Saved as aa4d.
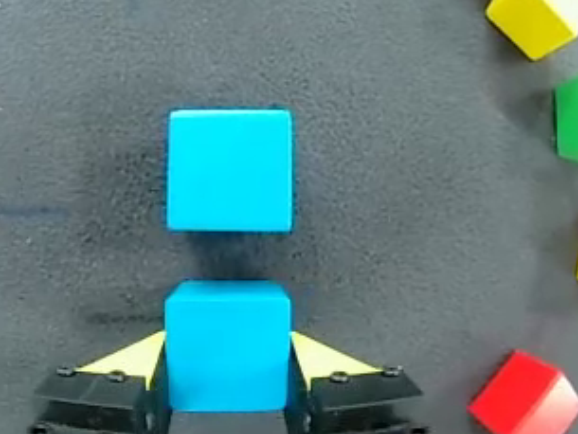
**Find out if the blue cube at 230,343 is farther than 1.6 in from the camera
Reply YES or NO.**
YES

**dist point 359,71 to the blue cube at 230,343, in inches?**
3.8 in

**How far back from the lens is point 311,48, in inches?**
5.0 in

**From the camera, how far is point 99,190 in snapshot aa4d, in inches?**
4.7 in

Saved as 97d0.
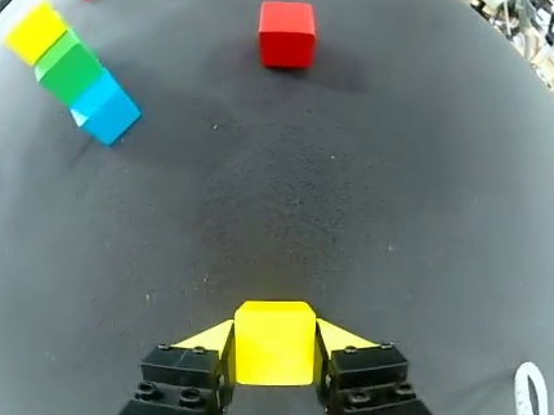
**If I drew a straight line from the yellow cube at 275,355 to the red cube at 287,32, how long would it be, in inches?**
6.0 in

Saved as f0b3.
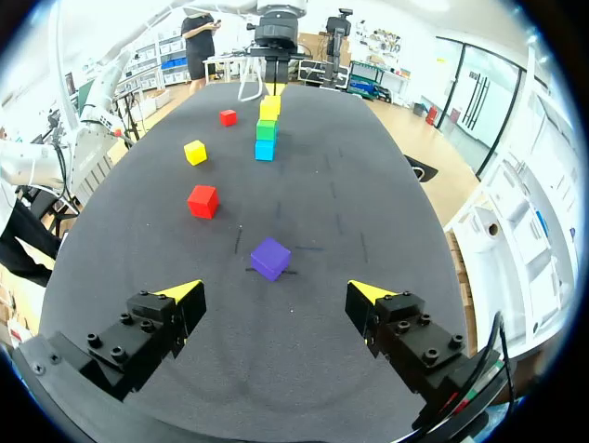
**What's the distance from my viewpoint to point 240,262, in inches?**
8.4 in

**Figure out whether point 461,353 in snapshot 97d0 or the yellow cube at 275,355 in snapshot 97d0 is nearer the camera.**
The yellow cube at 275,355 in snapshot 97d0

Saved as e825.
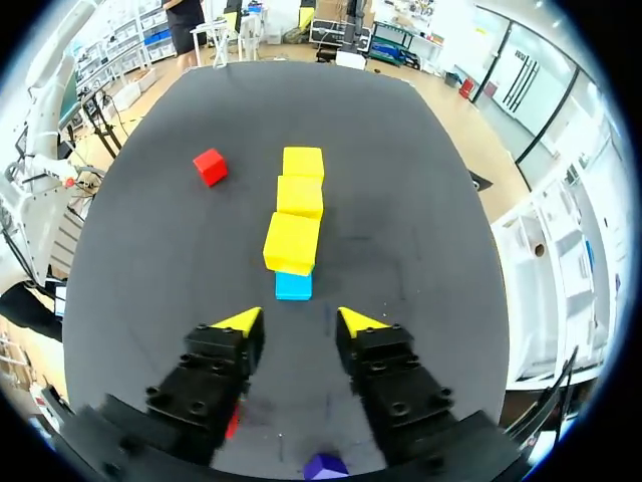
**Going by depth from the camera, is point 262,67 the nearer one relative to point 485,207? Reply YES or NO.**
YES

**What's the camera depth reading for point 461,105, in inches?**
86.1 in

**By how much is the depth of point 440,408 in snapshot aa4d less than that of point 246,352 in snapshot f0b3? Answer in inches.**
0.8 in

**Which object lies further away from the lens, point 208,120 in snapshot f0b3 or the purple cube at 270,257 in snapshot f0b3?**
Point 208,120 in snapshot f0b3

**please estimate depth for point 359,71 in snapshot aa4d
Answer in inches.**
5.1 in

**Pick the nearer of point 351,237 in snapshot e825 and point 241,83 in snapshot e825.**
Point 351,237 in snapshot e825

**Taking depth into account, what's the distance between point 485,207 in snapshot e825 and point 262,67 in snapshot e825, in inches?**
72.6 in

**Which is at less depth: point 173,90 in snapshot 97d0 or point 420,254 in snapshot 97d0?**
Point 420,254 in snapshot 97d0

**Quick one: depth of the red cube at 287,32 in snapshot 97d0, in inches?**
4.9 in

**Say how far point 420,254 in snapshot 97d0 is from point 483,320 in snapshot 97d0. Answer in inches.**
2.6 in

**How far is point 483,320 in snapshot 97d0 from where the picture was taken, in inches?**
4.6 in

